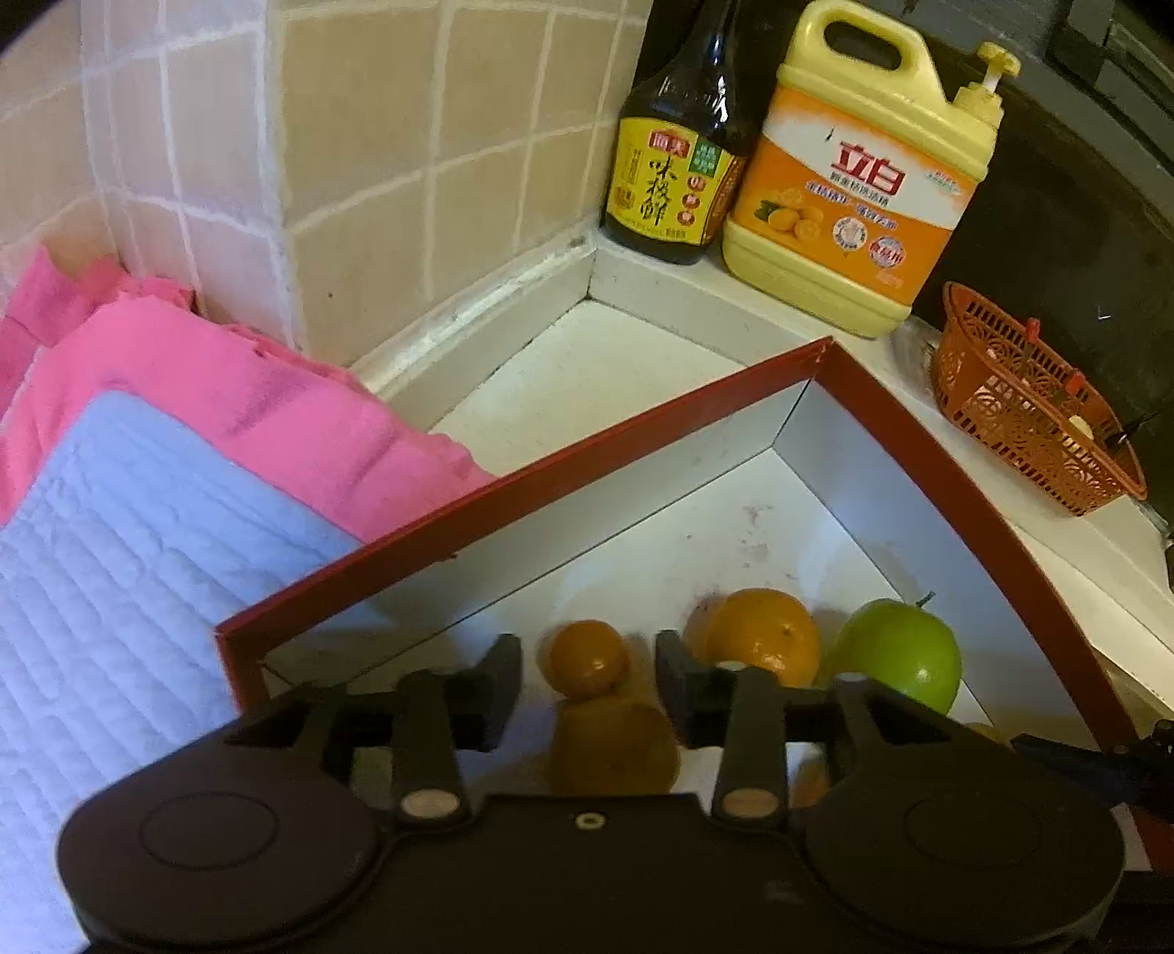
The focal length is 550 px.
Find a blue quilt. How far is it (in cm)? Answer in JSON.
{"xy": [140, 538], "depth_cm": 16.6}
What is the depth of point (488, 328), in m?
0.285
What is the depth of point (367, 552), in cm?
12.0
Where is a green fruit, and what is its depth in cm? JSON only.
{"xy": [890, 641], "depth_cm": 15.4}
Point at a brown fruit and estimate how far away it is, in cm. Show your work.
Position in the image: (588, 654)
Edges: (548, 660), (629, 660)
Span in pixels = 629 - 548 = 81 px
True span ≈ 2.4 cm
Depth = focal length * true span / span in pixels = 550 * 2.4 / 81 = 16.3 cm
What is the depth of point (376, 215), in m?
0.179
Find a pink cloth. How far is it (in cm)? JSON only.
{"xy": [291, 419], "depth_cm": 18.0}
